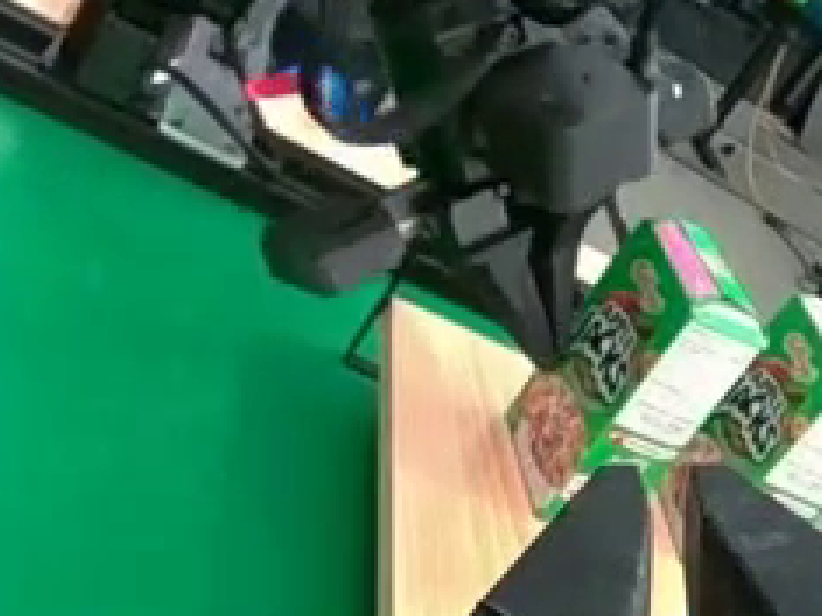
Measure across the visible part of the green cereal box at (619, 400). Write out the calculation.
Real size ≈ 13.5 cm
Edge pixels: (541, 513), (719, 257)
Size in the image = √((719 − 541)² + (513 − 257)²) = 312 px
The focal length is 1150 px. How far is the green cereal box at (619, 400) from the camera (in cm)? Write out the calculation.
Distance from the camera = focal length × real size ÷ size in the image = 1150 × 13.5 ÷ 312 = 49.8 cm
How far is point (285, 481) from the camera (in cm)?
48.5
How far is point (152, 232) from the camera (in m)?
0.574
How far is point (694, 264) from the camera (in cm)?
48.2
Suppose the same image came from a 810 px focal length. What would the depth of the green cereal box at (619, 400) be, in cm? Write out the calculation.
Distance from the camera = focal length × real size ÷ size in the image = 810 × 13.5 ÷ 312 = 35.0 cm
